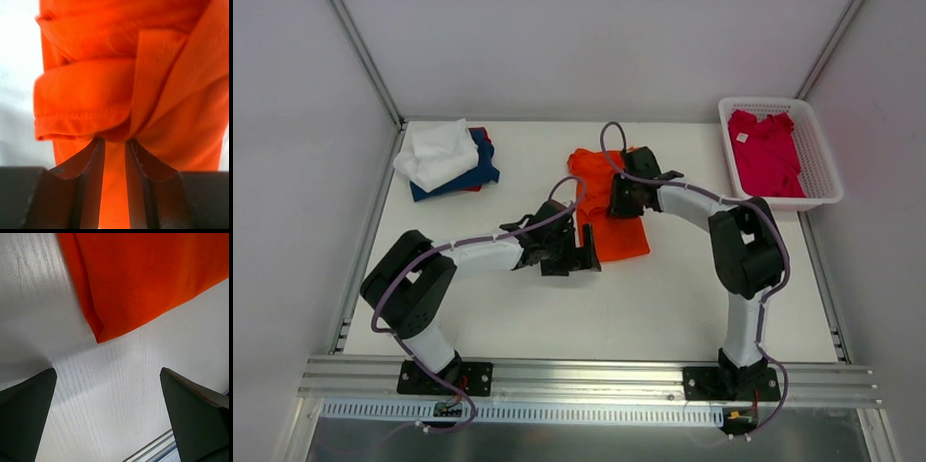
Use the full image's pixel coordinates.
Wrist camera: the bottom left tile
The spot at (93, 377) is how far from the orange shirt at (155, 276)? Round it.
~4 in

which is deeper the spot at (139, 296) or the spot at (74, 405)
The spot at (74, 405)

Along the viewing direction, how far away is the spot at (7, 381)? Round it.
~5 in

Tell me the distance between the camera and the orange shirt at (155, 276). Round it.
~5 in

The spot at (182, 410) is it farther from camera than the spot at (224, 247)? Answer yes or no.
No

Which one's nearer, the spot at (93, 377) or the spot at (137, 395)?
The spot at (93, 377)

